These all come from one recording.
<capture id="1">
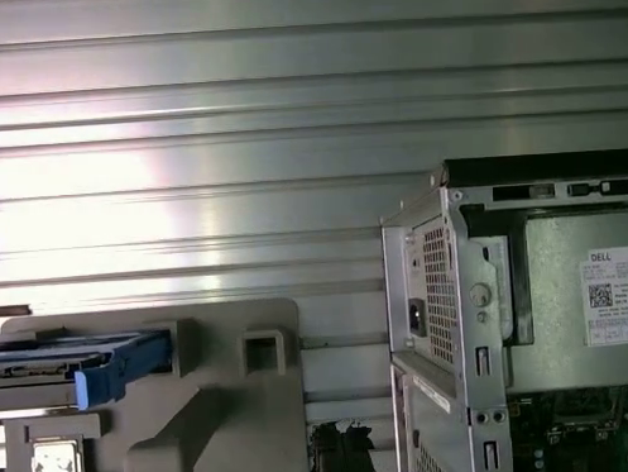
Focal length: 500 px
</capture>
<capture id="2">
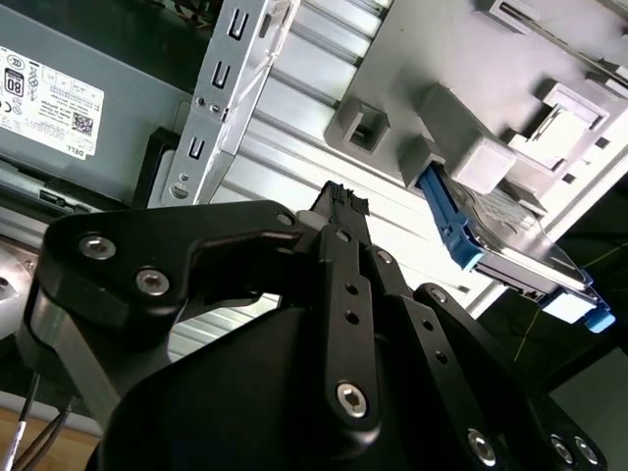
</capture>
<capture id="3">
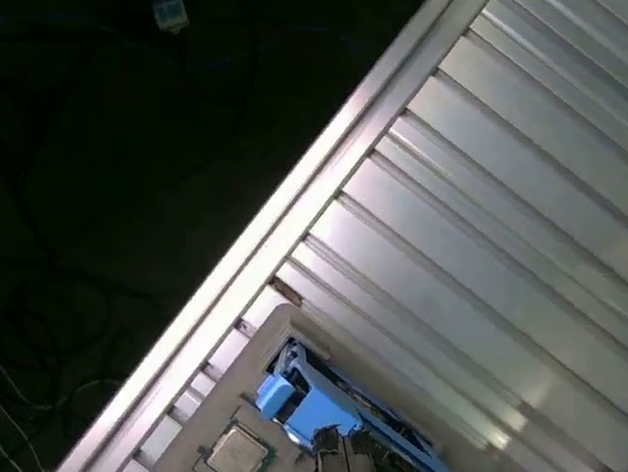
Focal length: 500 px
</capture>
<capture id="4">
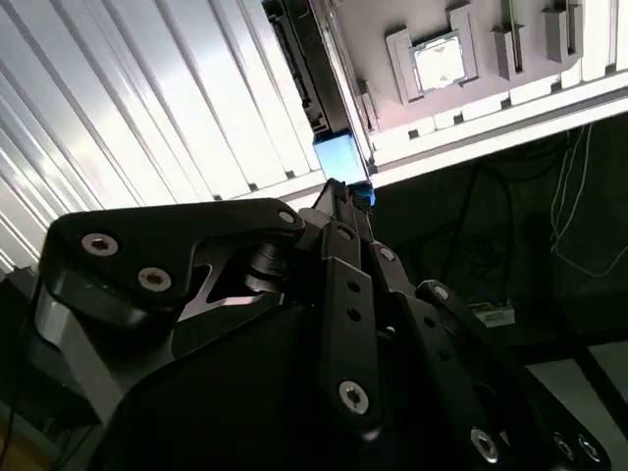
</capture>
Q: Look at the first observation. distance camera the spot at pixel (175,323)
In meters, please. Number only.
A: 0.325
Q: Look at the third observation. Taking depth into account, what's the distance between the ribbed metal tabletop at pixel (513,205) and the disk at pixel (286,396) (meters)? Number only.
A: 0.255
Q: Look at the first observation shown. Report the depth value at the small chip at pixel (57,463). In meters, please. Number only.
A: 0.338
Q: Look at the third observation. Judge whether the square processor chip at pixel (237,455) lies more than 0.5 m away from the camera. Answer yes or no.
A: No
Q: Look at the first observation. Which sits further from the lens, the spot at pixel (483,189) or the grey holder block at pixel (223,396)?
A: grey holder block at pixel (223,396)
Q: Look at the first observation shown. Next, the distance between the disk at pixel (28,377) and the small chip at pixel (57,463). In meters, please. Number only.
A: 0.168
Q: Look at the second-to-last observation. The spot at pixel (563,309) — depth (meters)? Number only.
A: 0.372
